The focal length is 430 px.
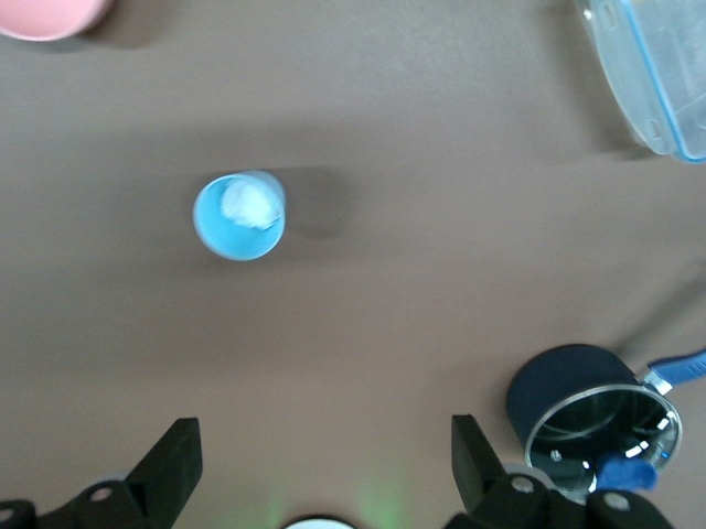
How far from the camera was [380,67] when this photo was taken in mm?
400

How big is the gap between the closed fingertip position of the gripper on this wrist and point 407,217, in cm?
32.2

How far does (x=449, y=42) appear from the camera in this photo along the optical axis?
391mm

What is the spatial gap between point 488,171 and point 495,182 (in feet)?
0.05

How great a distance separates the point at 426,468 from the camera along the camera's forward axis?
60.8 cm

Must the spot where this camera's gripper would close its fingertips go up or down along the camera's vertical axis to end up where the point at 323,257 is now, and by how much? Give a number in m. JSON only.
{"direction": "up", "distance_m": 0.070}

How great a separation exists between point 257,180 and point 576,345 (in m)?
0.42

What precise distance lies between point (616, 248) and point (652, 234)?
40 mm

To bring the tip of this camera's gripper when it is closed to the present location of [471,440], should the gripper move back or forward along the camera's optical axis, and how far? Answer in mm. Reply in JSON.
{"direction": "back", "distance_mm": 35}

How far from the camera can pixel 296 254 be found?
0.47 metres

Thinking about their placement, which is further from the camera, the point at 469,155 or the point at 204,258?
the point at 204,258

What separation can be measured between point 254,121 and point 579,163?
33.3 centimetres

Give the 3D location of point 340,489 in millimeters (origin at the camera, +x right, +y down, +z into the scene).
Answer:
(-23, 328, 622)

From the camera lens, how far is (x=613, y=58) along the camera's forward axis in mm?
352

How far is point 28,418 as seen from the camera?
0.56 m

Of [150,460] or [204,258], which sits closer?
[150,460]

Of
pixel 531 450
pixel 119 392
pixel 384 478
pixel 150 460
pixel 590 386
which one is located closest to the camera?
pixel 150 460

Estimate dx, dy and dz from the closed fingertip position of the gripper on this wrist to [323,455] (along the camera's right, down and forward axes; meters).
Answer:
(-0.034, 0.205, 0.430)

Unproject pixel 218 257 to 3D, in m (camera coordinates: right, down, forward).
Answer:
(-0.152, -0.010, 0.474)

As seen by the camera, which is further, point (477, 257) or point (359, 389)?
point (359, 389)

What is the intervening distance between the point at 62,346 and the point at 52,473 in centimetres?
22.6

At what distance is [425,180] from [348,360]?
0.24m

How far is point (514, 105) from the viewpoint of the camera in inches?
16.29

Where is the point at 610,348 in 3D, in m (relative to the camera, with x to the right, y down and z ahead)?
(0.318, 0.103, 0.528)

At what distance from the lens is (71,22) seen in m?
0.36

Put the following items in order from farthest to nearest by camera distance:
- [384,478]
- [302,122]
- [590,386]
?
1. [384,478]
2. [590,386]
3. [302,122]

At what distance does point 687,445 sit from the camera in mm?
590
